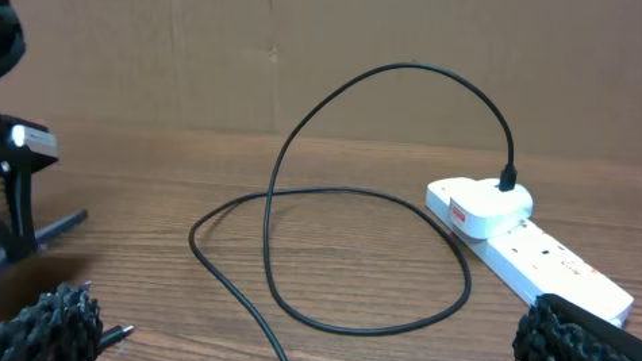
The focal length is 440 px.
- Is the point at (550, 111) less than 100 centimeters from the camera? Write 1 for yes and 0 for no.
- 1
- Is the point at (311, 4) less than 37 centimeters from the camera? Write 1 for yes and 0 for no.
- 0
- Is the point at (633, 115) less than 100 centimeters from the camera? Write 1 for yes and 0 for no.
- 1
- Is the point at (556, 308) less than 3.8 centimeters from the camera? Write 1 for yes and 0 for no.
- 0
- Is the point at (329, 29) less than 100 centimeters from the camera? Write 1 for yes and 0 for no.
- 1
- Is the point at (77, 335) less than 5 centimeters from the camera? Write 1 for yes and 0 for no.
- 0
